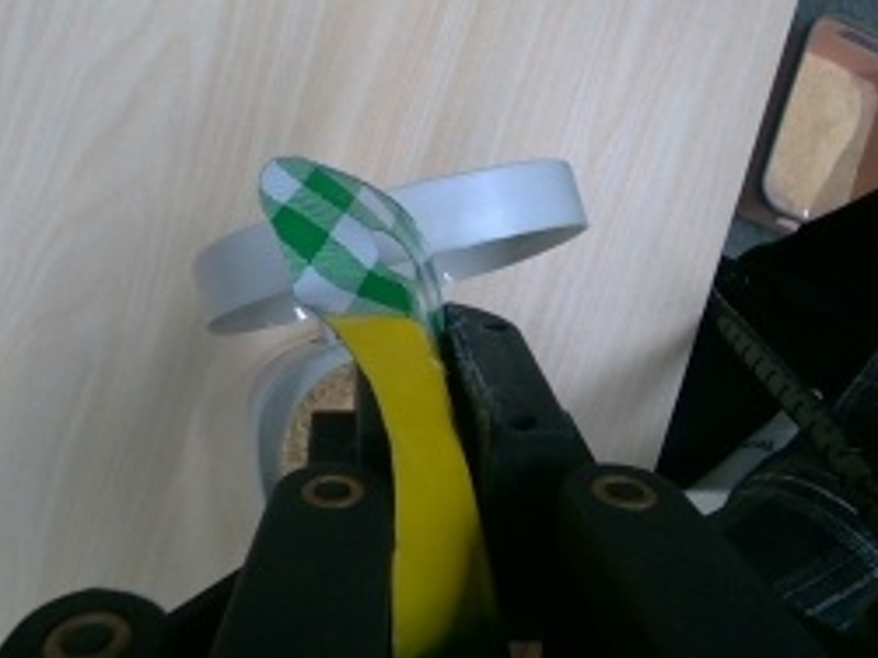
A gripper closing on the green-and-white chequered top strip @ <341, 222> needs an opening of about 1.8 cm.
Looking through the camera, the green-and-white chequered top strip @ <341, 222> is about 9.1 cm away.
